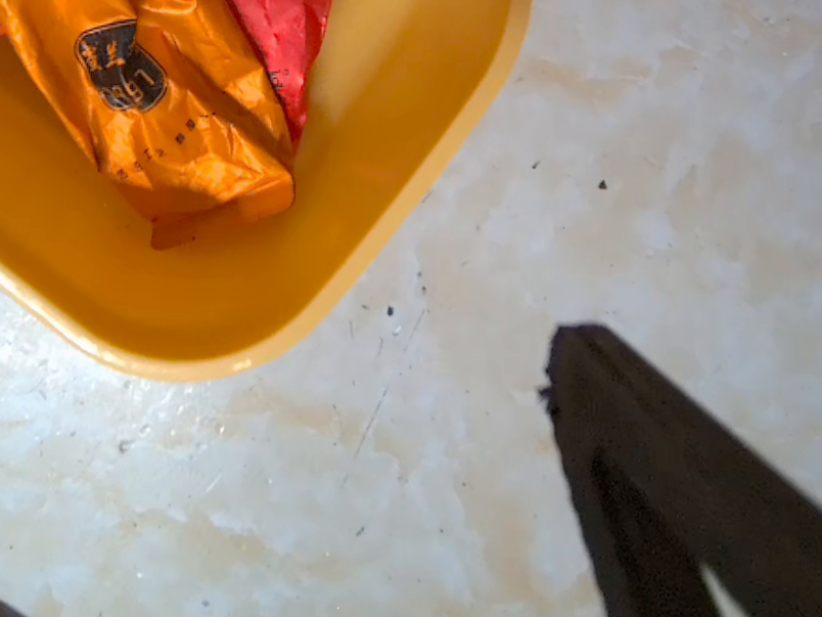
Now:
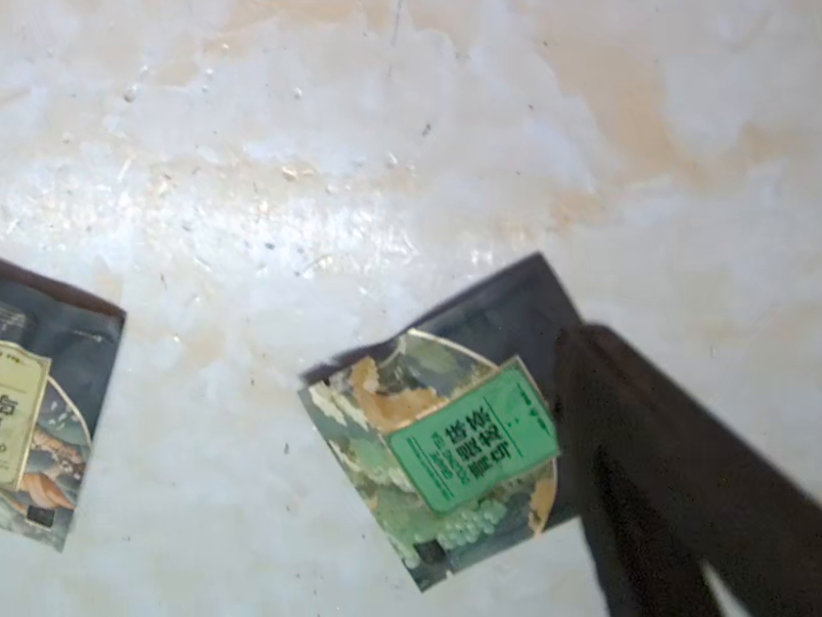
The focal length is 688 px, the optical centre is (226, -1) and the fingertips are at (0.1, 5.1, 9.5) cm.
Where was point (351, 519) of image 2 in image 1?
out of view
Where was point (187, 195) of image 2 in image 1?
[147, 545]
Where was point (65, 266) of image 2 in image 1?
[10, 587]
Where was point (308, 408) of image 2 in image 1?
out of view
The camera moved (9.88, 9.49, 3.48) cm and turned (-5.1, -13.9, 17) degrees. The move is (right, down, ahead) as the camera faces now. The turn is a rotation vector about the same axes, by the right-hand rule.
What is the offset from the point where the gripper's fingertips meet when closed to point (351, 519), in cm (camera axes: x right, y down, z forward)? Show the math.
Same point in image 1: out of view, so can't triangulate
Depth: about 23.2 cm
Right of the camera: about 4.2 cm
Down from the camera: about 16.4 cm
From the fingertips = (right, down, depth) - fingertips = (4.2, 16.4, 23.2) - (0.1, 5.1, 9.5) = (4.1, 11.3, 13.7) cm
Would closing now pinch that exact spot? no
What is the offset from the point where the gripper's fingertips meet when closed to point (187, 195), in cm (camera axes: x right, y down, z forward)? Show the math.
Same point in image 1: (147, 545)
Lens distortion: small
With the camera's turn undone = (147, 545) rotated by (5.1, 13.9, -17) degrees = (462, 441)
Shift in x = 462 - 187 = 275 px
Pixels from centre = 462 - 226 = 236 px
Depth = (focal length * move right - pixels from centre * move ahead) / shift = (688 * 9.88 - 236 * 3.48) / 275 = (6797.44 - 821.28) / 275 = 5976.16 / 275 = 21.7 cm
Right of the camera: about -1.2 cm
Down from the camera: about 5.8 cm
From the fingertips = (right, down, depth) - fingertips = (-1.2, 5.8, 21.7) - (0.1, 5.1, 9.5) = (-1.3, 0.7, 12.2) cm
Would closing now pinch that exact spot? no
